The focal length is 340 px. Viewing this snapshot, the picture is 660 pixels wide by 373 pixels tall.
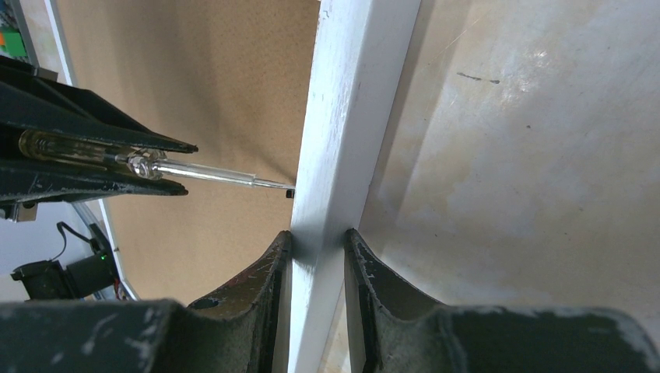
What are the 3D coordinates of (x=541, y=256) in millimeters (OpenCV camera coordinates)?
(64, 21, 102)

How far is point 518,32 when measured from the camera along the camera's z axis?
0.287 ft

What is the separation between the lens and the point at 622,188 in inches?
3.27

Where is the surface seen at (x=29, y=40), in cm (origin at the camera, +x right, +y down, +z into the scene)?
(-44.6, -21.9, 49.3)

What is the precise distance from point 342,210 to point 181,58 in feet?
0.513

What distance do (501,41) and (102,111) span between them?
189 mm

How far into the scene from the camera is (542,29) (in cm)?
8.4

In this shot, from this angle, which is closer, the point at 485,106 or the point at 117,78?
the point at 485,106

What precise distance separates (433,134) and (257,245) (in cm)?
13.4

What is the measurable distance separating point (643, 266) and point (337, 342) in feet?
0.492

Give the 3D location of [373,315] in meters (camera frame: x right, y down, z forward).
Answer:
(0.009, 0.026, 0.069)

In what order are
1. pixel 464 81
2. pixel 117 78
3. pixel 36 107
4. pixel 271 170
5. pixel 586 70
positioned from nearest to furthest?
pixel 586 70, pixel 464 81, pixel 36 107, pixel 271 170, pixel 117 78

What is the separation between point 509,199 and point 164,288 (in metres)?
0.377

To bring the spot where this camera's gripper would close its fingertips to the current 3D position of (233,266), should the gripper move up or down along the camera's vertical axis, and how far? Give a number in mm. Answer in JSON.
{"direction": "down", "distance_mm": 34}

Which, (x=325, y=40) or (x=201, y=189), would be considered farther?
(x=201, y=189)

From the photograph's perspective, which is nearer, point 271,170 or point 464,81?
point 464,81

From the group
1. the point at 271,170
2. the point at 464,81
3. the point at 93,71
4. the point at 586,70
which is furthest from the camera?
the point at 93,71

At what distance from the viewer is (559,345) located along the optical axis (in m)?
0.032

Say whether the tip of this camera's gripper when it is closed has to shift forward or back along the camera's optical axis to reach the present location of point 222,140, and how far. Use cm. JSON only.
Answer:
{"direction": "forward", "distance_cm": 6.0}

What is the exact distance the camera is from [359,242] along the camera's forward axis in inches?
4.84

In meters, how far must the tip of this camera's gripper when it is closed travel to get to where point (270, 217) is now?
0.049

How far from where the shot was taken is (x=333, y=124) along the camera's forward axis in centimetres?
11.0

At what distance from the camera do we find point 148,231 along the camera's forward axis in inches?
13.71

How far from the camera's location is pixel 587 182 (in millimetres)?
88

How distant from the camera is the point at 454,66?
3.98 inches

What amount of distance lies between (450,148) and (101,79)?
1.205 feet

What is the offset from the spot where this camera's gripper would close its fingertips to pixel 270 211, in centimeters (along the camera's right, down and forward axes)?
(-2.9, -0.8, 3.8)
